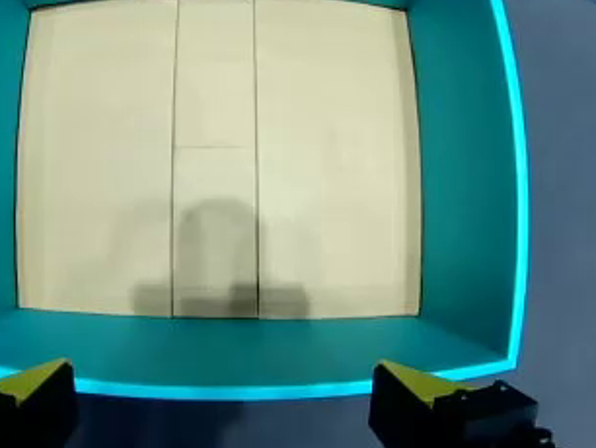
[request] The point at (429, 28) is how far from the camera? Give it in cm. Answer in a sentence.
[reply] The scene depth at the point at (429, 28) is 31 centimeters.
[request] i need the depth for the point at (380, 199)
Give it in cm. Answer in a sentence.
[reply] The point at (380, 199) has a depth from the camera of 35 centimeters.
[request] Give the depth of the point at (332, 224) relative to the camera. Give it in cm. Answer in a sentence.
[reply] From the lens, the point at (332, 224) is about 34 centimeters away.
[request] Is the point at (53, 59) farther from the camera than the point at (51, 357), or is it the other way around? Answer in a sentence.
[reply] In terms of distance to the camera, between the point at (53, 59) and the point at (51, 357) the larger belongs to the point at (53, 59).
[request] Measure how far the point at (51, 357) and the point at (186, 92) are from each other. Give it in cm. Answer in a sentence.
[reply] Going straight from the point at (51, 357) to the point at (186, 92) covers 23 centimeters.
